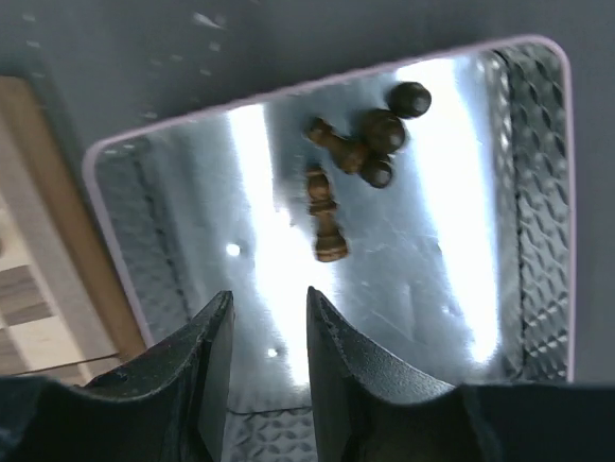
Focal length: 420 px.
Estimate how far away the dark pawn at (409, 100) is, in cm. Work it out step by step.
True span ~ 1.5 cm
Edges: (396, 113), (424, 86)
Span in the image = sqrt((424 - 396)**2 + (113 - 86)**2) = 39 px
Distance from the camera = focal length * true span / span in the image = 420 * 1.5 / 39 = 16.2 cm
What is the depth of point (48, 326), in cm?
21.5
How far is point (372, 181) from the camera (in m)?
0.17
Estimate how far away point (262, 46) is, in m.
0.18
